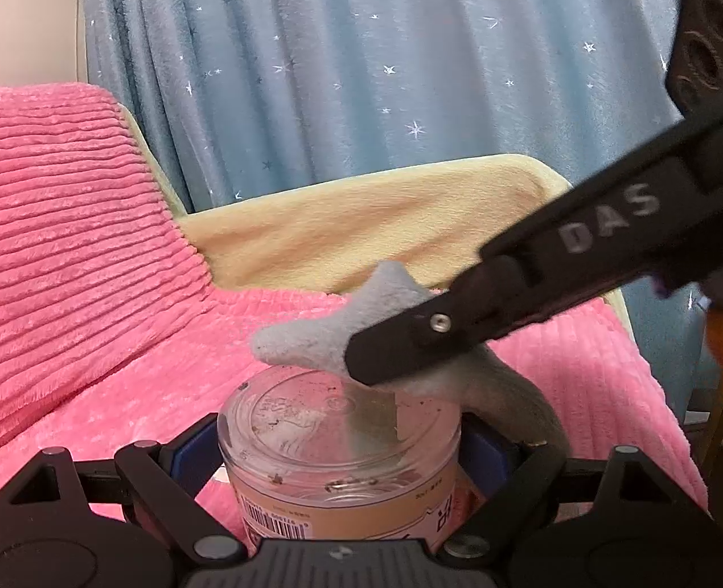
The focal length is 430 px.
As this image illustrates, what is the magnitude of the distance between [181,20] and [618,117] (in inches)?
29.61

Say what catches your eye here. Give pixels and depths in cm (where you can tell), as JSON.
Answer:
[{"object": "blue star-patterned curtain", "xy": [344, 65], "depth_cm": 60.7}, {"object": "pink ribbed blanket", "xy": [28, 237], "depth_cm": 35.5}, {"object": "clear plastic container", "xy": [341, 453]}, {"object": "yellow cover", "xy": [370, 225], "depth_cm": 53.2}, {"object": "grey cloth", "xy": [309, 333], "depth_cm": 15.6}]

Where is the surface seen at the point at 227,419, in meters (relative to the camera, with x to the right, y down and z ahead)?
(-0.042, 0.039, 0.125)

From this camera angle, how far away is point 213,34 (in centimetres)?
64.9

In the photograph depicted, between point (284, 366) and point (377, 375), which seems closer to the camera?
point (377, 375)

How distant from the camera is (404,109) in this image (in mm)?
621

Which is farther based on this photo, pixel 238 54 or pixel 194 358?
pixel 238 54

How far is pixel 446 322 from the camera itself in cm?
11.1

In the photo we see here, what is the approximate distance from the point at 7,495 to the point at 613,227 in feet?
0.425

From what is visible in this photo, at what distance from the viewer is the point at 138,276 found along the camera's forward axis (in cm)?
49.7

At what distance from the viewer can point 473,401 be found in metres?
0.125

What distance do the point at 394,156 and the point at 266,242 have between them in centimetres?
24.3

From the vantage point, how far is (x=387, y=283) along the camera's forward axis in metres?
0.147

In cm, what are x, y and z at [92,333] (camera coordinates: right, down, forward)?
(-29.7, 3.9, 40.4)

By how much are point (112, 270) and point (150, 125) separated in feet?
1.164

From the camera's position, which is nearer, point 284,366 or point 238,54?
point 284,366

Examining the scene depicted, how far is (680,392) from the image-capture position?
0.604 m

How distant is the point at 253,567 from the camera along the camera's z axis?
5.2 cm
